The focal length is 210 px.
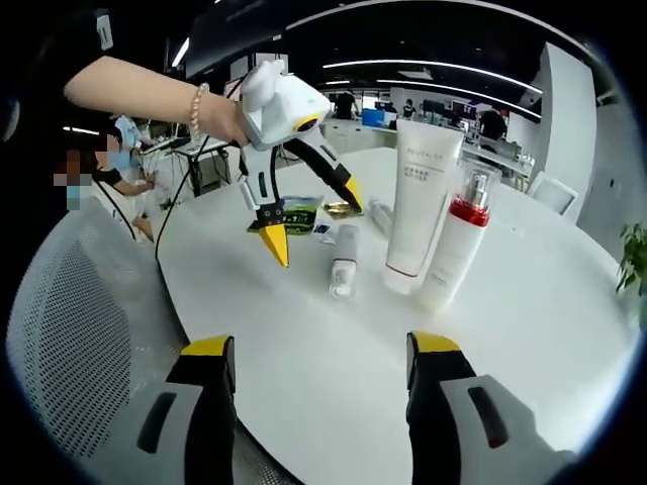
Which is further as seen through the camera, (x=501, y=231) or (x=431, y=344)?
(x=501, y=231)

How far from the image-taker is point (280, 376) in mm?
164

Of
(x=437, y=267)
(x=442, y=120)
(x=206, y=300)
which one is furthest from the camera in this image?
(x=442, y=120)

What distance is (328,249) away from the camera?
1.054ft

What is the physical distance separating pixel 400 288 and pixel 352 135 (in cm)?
278.7

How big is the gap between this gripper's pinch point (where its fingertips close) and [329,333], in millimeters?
83

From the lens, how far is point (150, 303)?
0.223 metres

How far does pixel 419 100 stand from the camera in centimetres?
423.8

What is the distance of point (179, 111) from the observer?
18.3 centimetres

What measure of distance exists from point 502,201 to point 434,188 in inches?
24.76

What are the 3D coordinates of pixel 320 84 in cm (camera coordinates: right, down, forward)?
(0.7, -398.2, 426.8)

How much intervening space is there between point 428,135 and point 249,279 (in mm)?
261

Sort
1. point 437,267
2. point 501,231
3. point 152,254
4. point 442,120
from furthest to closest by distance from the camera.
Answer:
point 442,120 → point 501,231 → point 152,254 → point 437,267

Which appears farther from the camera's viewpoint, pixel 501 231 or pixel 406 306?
pixel 501 231

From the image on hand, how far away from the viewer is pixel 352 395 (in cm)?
14.8

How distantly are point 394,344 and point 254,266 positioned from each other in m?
0.207

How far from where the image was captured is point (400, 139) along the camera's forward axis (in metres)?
0.169

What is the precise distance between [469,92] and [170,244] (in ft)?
21.485

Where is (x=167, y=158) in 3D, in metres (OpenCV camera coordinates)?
(-1.272, -0.711, 1.337)

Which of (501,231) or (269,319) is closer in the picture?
(269,319)

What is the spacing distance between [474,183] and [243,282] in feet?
0.916

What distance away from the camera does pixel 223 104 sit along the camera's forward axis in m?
0.193

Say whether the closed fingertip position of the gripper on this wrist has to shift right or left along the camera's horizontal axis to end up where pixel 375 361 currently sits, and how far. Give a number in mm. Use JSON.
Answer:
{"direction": "right", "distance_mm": 40}

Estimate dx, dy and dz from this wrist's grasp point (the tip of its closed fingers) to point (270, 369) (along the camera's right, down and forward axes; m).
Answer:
(-0.058, 0.061, 0.042)

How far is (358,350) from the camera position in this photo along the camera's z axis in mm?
186

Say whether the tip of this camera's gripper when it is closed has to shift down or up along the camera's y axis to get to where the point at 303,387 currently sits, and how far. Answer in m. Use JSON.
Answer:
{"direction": "down", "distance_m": 0.070}

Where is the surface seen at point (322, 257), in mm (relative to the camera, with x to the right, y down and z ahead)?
(3, 19, 305)
